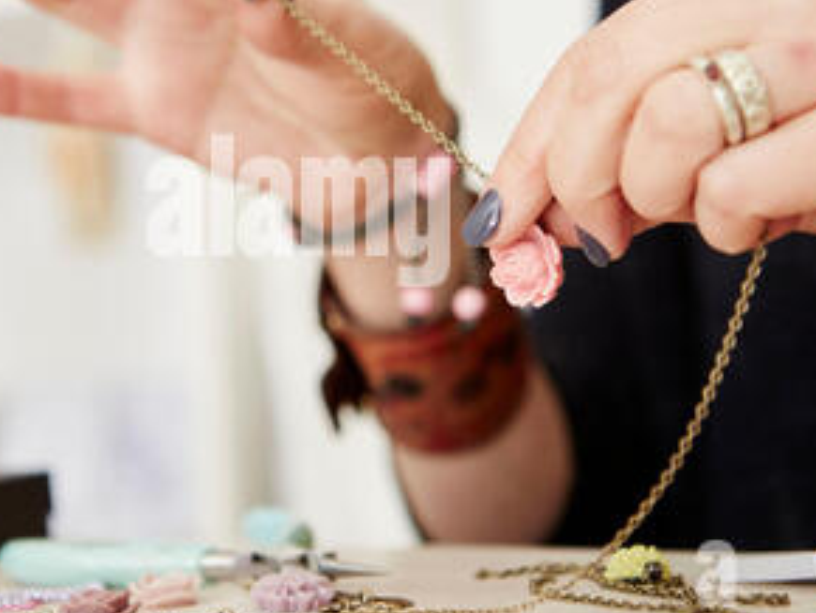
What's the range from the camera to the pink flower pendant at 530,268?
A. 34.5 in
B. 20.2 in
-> B
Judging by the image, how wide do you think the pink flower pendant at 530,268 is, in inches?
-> 0.7 in
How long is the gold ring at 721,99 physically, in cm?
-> 2.0 cm
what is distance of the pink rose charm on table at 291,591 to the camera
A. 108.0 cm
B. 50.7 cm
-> B
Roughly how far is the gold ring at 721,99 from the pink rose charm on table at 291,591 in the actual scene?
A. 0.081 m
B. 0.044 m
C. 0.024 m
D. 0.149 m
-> D
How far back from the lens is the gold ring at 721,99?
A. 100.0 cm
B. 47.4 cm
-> B
